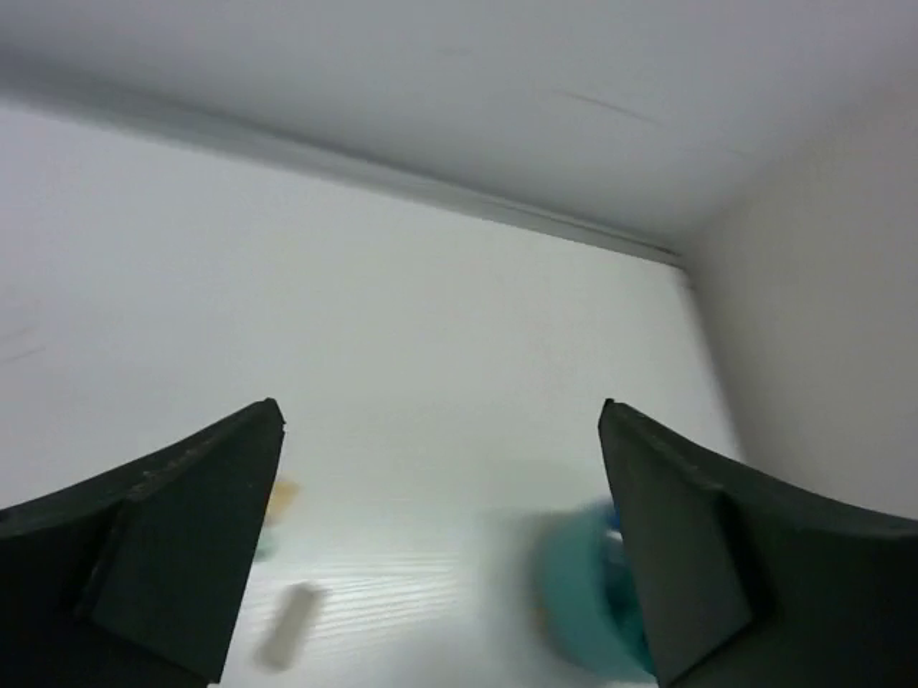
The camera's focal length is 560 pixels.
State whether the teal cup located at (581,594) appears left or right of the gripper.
right
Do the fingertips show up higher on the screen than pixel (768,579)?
yes
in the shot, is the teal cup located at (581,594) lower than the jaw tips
yes
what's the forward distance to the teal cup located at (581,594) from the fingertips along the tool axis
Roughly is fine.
5 cm
